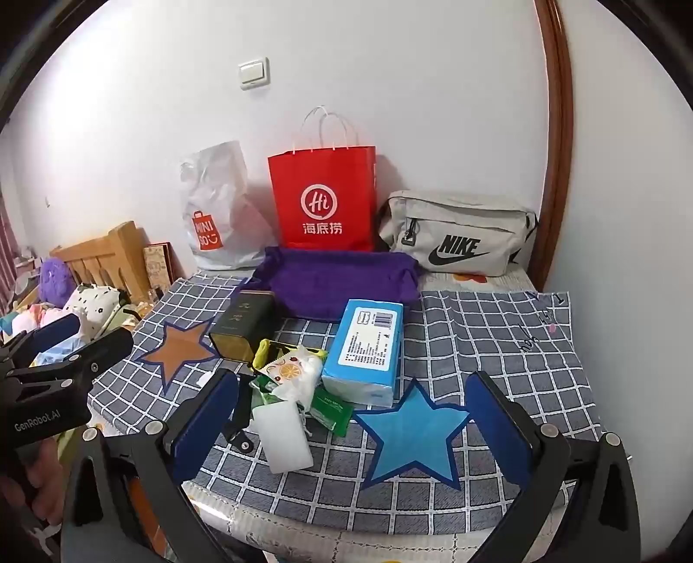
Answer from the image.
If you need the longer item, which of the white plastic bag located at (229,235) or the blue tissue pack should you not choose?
the blue tissue pack

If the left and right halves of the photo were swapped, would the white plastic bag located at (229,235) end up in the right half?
yes

